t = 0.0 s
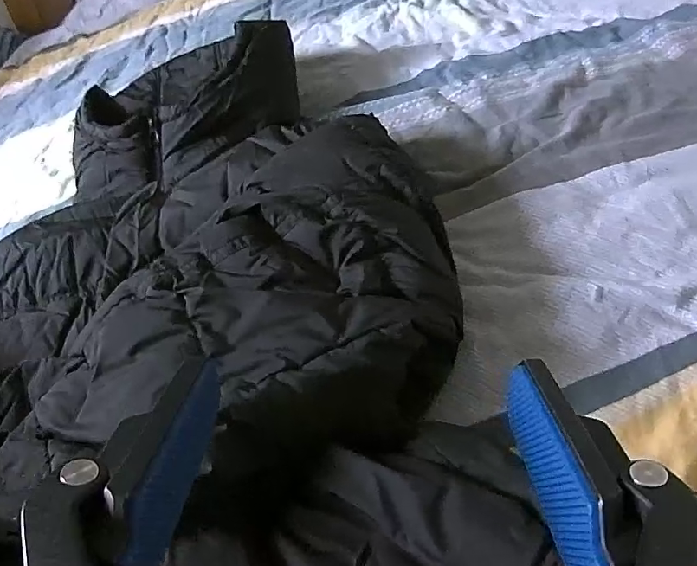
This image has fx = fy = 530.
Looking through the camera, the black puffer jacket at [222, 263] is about 33.4 cm away.
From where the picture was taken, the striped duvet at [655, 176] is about 37.8 cm away.
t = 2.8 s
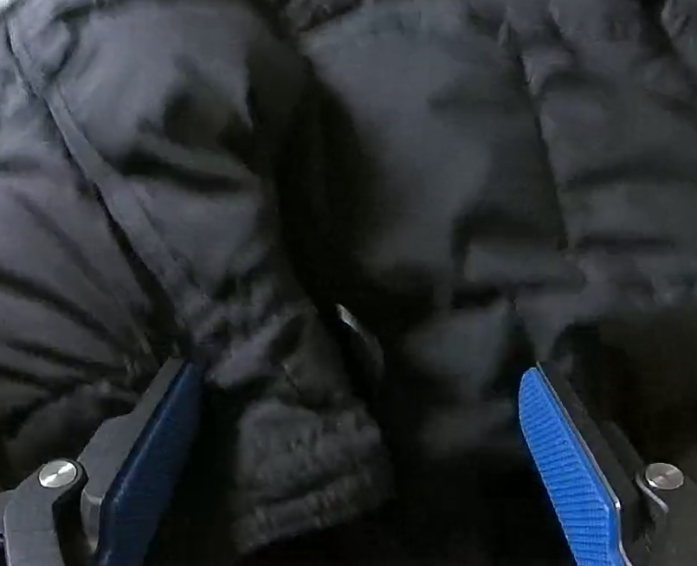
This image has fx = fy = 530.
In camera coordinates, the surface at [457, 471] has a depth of 12.1 cm.
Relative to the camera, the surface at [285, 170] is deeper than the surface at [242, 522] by 4.0 cm.
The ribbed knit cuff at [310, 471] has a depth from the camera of 10.5 cm.
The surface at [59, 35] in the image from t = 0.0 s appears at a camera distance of 131.4 cm.
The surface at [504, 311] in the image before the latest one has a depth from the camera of 34.5 cm.
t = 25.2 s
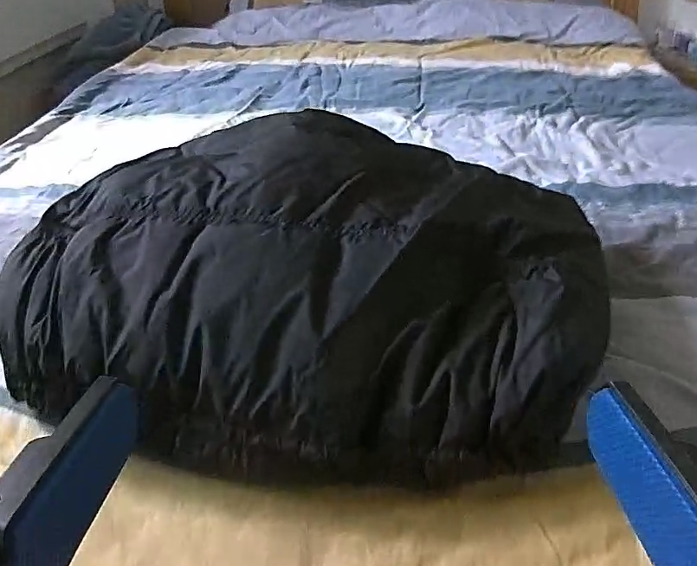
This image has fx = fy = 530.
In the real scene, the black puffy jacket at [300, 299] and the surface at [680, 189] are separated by 62.8 cm, point to point.
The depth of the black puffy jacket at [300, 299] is 35.9 cm.
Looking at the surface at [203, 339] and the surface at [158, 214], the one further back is the surface at [158, 214].
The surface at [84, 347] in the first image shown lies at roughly 33.0 cm from the camera.
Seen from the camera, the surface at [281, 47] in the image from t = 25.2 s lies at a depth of 145.8 cm.
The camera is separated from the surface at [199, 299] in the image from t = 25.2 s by 37.1 cm.
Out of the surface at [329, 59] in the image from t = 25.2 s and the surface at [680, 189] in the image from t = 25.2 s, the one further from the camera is the surface at [329, 59] in the image from t = 25.2 s.
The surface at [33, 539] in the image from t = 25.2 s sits 6.8 cm from the camera.
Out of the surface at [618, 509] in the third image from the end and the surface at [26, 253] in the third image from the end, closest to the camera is the surface at [618, 509] in the third image from the end.
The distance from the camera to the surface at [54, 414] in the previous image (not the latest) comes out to 11.9 cm.
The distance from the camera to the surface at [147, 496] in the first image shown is 7.6 cm.
